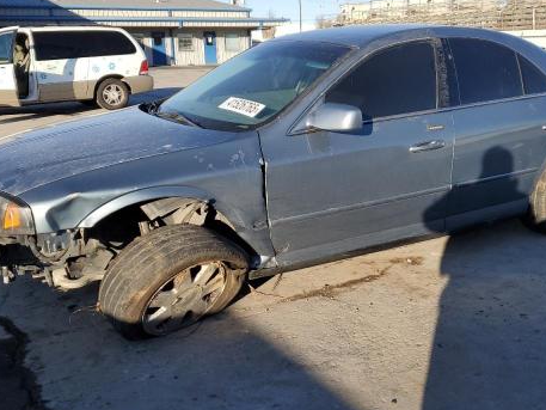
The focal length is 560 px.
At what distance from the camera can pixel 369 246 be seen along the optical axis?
361 centimetres

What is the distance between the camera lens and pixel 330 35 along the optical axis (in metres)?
3.94

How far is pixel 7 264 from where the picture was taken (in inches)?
121

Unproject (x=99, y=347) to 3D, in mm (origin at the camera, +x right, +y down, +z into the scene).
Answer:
(-945, 776, 3132)

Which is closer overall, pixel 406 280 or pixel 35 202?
pixel 35 202

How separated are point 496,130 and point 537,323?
1.33 meters

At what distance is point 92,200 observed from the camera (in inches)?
111

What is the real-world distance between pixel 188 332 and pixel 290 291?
785 mm

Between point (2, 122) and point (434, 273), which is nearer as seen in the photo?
point (434, 273)

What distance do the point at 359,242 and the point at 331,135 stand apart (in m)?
0.72

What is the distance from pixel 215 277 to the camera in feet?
10.7

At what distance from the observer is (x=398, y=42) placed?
3.63 meters

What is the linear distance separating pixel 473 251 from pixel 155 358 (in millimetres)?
2539

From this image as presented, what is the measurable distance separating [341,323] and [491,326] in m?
0.86

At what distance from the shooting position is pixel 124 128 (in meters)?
3.52

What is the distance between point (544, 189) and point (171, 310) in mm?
2898

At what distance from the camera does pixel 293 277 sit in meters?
3.93

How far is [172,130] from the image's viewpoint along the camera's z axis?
11.0ft

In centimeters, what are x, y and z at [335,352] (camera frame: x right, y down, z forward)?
(33, 78, 301)

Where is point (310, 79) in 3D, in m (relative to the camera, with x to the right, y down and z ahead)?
(0.23, -0.78, 3.45)

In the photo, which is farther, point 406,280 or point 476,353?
point 406,280

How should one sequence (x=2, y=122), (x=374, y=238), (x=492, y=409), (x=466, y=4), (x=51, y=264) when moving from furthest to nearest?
(x=466, y=4) > (x=2, y=122) > (x=374, y=238) > (x=51, y=264) > (x=492, y=409)

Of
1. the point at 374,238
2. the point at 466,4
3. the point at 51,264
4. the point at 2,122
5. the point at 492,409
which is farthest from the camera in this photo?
the point at 466,4
